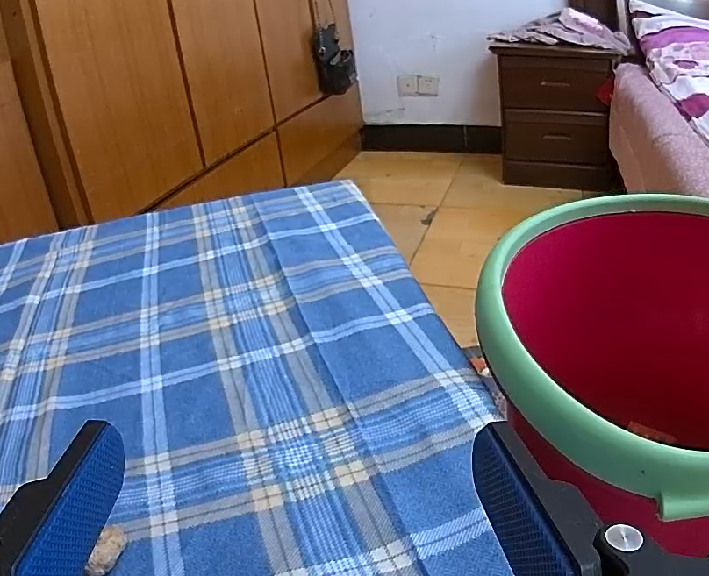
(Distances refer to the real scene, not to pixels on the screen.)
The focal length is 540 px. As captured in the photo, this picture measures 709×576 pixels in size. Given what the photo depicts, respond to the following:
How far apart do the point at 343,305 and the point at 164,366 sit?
118mm

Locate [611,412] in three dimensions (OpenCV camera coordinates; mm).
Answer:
(236, 112, 447)

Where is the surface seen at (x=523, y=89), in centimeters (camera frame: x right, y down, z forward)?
(59.4, -67.8, 172.8)

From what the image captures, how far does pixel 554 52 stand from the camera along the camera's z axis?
1.620 metres

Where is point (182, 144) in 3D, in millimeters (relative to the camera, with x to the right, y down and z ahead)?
(-403, -343, 1214)

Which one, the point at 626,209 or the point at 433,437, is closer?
the point at 433,437

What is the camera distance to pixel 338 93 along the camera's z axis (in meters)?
1.912

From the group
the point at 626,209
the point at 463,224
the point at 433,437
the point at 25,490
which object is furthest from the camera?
the point at 463,224

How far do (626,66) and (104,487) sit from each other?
1.948 meters

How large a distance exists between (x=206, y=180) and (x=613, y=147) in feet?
4.033

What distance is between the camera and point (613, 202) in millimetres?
369

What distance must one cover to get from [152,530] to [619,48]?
193.3cm

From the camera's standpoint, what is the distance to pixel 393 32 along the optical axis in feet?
6.880

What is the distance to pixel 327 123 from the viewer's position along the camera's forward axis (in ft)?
6.555

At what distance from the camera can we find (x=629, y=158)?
1303 millimetres

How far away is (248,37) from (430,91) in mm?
1006

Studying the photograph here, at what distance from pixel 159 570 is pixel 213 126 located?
1.275 meters

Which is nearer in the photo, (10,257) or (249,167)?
(10,257)

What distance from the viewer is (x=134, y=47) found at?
39.66 inches

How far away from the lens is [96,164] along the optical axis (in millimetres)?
964

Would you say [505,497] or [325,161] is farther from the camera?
[325,161]

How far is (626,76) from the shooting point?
4.799 ft

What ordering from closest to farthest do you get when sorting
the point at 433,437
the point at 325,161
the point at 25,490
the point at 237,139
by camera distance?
the point at 25,490, the point at 433,437, the point at 237,139, the point at 325,161
